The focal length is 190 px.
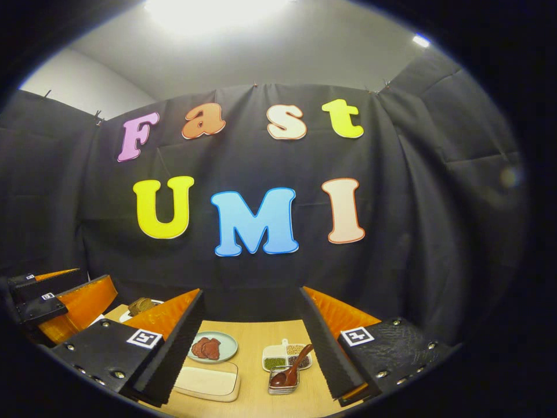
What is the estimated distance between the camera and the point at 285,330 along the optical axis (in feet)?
2.005

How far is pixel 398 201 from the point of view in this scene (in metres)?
0.774

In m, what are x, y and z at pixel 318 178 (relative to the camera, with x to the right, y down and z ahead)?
(0.184, -0.154, 0.818)

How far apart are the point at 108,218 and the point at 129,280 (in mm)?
390

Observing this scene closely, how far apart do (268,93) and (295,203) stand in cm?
74.7

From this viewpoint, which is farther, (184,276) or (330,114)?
(330,114)

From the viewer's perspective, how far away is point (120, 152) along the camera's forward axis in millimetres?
707

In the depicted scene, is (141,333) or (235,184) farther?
(235,184)

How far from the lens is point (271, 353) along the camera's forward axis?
0.454 meters

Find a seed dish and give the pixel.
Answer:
(283, 355)

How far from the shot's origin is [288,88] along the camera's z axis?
36.11 inches

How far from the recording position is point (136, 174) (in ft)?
2.358

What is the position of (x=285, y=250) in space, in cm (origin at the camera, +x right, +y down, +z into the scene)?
(3.1, 19.5, 76.0)

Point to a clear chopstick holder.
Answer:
[282,391]

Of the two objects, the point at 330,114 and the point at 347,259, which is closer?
the point at 347,259

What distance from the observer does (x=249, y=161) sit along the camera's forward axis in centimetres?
80.3

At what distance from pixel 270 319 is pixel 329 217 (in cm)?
58.5

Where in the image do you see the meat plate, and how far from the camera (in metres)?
[212, 347], 0.450 metres

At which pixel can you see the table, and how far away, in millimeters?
(254, 334), 586 millimeters

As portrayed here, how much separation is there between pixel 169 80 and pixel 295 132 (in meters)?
2.094

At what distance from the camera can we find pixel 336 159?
84.1cm
